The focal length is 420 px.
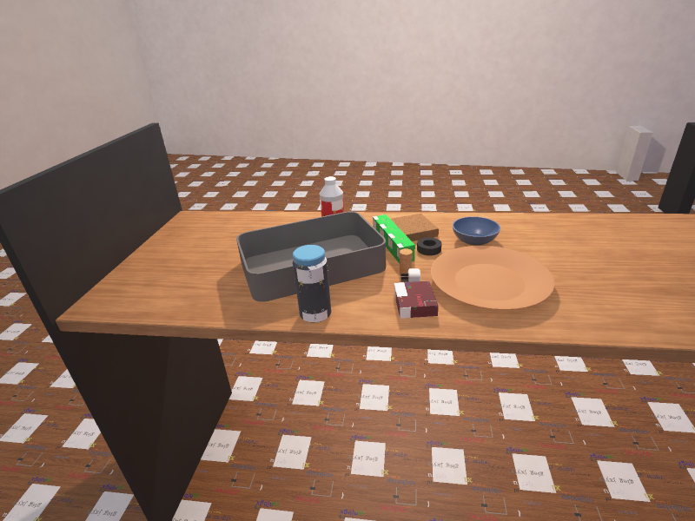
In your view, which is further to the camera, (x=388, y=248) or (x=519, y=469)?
(x=519, y=469)

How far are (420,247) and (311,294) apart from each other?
356mm

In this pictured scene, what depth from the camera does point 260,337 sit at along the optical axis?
2.700 ft

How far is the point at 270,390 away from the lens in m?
1.779

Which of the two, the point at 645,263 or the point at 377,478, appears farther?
the point at 377,478

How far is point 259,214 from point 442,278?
63.0cm

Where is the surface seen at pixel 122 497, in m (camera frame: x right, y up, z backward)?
(-0.747, -0.787, -1.411)

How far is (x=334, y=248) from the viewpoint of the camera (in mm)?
1070

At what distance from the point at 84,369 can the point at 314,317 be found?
568 mm

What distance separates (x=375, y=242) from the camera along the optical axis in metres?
1.010

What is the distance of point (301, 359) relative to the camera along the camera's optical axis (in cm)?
193.1

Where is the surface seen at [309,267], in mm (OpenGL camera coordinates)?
(-67, -12, -757)

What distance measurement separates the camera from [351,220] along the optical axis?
110.9cm

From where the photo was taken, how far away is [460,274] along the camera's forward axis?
36.78 inches

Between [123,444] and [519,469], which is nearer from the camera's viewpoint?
[123,444]

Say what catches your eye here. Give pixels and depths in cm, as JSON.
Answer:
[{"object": "bin", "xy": [317, 232], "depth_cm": 109.3}, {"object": "jar", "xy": [312, 283], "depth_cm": 77.0}, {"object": "box", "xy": [415, 300], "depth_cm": 82.6}]

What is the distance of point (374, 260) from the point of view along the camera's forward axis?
0.944 meters

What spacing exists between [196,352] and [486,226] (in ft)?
3.417
